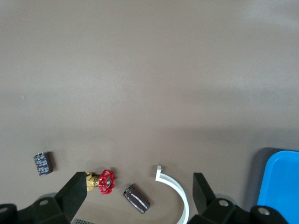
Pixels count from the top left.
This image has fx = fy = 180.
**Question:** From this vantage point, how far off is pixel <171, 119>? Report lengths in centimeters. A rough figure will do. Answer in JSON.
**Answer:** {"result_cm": 40}

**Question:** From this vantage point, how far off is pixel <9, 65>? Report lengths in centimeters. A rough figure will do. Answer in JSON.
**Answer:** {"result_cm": 40}

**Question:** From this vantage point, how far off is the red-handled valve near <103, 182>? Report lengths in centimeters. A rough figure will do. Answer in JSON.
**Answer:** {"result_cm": 38}

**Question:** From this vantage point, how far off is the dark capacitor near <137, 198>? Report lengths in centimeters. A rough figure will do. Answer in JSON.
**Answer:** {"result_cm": 40}

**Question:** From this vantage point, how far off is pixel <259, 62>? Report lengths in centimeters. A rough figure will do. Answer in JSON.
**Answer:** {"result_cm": 37}

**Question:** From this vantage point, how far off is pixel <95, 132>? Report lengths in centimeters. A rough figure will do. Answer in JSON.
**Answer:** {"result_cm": 41}

